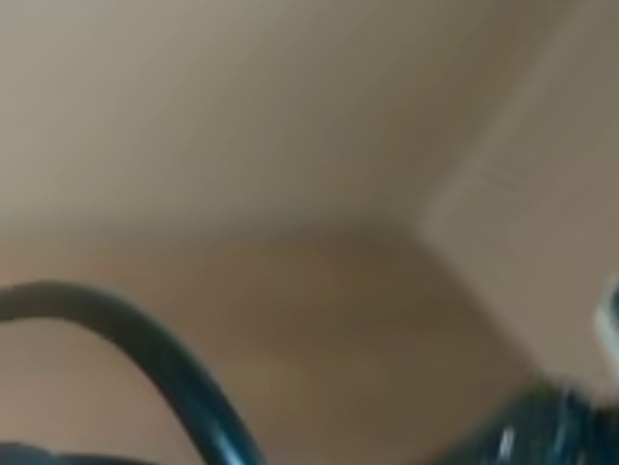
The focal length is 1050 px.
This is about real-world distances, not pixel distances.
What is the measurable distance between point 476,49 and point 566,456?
670mm

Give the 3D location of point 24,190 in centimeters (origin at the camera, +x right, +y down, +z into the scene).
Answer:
(-20.7, -2.9, 76.5)

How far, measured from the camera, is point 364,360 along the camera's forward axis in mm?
880

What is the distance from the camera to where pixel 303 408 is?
31.03 inches

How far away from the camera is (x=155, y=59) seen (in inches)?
29.73

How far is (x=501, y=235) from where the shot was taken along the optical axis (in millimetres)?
1066

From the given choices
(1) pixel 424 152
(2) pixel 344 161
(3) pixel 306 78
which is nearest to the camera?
(3) pixel 306 78

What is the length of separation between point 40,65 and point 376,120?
0.356 metres

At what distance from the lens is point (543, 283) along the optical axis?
1036mm

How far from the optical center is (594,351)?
3.274 feet

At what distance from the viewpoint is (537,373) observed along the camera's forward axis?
1.013 metres

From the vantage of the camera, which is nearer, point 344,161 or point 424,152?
point 344,161

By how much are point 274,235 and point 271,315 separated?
0.126m

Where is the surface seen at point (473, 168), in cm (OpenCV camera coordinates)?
(16.9, -6.4, 108.4)

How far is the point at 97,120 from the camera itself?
2.499 ft

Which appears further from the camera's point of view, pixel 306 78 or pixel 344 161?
pixel 344 161

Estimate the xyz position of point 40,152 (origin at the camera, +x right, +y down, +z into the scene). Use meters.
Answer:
(-0.191, -0.055, 0.750)

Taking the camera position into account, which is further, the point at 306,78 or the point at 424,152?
the point at 424,152

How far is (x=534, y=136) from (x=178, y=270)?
0.401 meters

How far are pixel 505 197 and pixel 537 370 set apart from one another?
0.179 m

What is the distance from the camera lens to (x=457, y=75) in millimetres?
986

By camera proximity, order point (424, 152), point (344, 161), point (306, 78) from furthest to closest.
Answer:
point (424, 152)
point (344, 161)
point (306, 78)

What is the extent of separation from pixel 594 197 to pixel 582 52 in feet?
0.450
